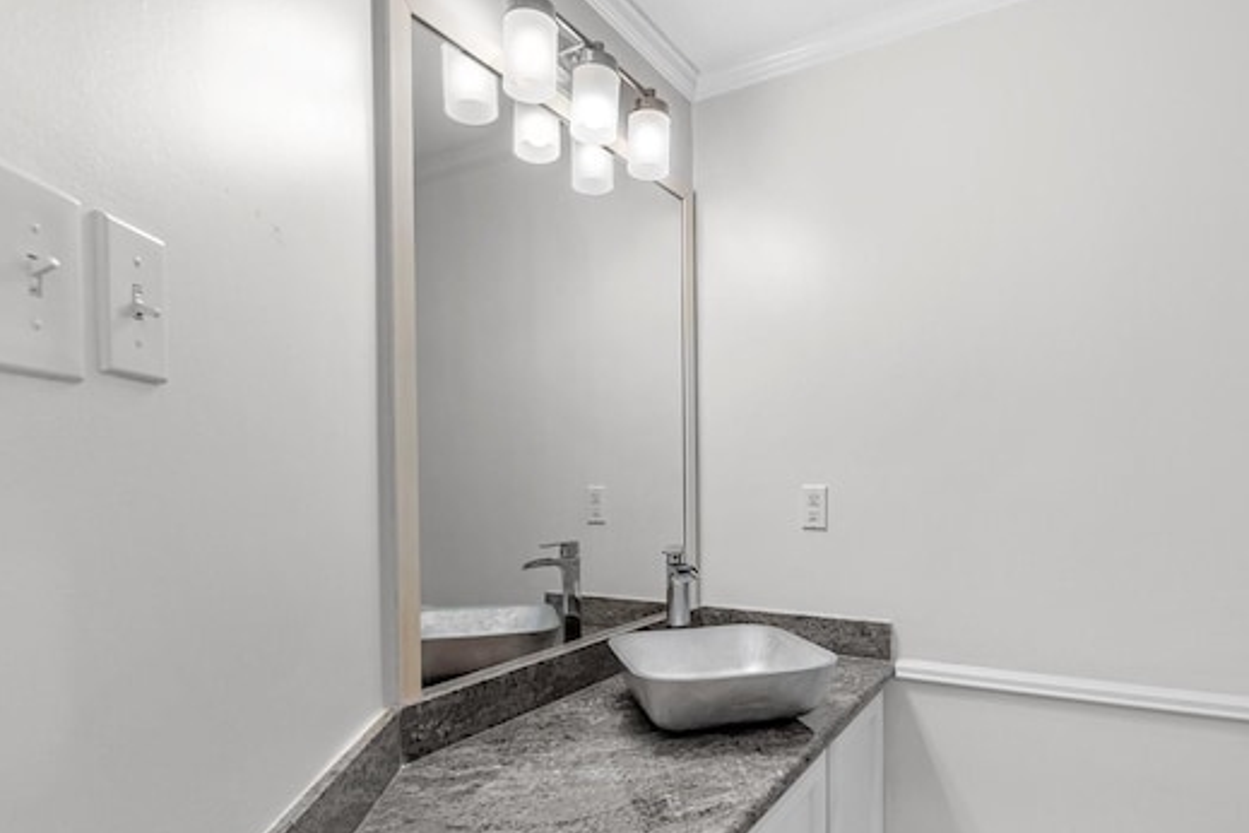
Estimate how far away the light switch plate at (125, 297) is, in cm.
56.1
